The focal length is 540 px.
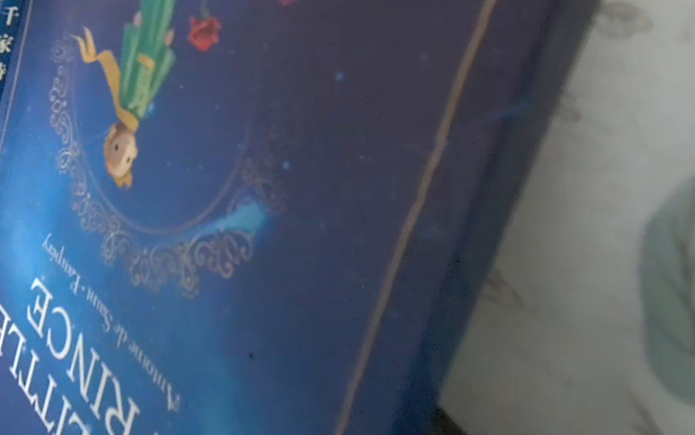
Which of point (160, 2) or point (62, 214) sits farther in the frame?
point (62, 214)

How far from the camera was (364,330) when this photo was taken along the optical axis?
91mm

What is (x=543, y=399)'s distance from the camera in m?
0.102

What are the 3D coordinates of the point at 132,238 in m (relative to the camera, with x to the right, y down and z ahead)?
(-0.048, 0.005, 0.117)

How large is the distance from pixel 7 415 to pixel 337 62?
0.464 feet

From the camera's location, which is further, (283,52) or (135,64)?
(135,64)

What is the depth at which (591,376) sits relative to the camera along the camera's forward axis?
0.324ft

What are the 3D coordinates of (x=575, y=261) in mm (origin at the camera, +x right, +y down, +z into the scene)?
(32, 5, 98)

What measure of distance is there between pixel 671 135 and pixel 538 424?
0.147ft

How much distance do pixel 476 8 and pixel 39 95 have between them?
11.8 centimetres

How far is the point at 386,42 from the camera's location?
8.5 centimetres

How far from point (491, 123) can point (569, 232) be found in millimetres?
26

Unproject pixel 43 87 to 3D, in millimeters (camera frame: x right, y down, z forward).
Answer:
(-85, -33, 134)

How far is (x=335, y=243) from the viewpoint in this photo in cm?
9.2

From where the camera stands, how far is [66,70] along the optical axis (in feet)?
0.418

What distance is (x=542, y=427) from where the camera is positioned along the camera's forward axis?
0.338 ft

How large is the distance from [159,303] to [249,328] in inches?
0.97

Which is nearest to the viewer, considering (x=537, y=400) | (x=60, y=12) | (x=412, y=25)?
(x=412, y=25)

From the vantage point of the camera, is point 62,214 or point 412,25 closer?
point 412,25

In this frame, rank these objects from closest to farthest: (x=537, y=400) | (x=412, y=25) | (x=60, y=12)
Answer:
(x=412, y=25)
(x=537, y=400)
(x=60, y=12)

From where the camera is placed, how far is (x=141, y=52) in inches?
4.40

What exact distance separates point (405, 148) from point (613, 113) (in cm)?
3.1

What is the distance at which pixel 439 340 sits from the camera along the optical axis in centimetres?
8.8
